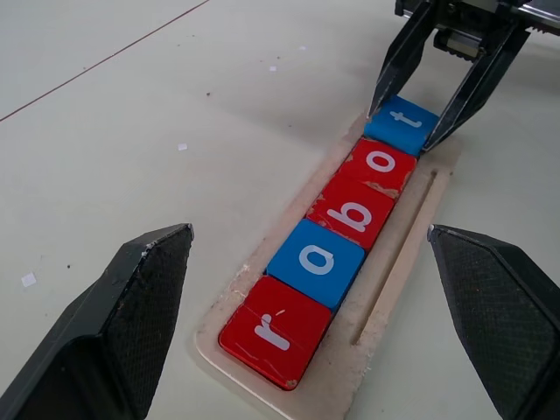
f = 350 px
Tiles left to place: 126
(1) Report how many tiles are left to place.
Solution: There are 126 tiles left to place.
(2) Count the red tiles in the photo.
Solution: There are three red tiles.
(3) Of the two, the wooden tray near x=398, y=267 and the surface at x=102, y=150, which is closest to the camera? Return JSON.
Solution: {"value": "wooden tray near x=398, y=267"}
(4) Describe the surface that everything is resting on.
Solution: A pale, off-white tabletop
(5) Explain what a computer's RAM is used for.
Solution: RAM temporarily holds the data and programs that the computer is currently using.
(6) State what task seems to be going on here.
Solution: A robot gripper seems to be placing lettered tiles in a holder to spell a word.
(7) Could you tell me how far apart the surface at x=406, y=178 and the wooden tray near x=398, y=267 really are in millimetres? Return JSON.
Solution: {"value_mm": 51}
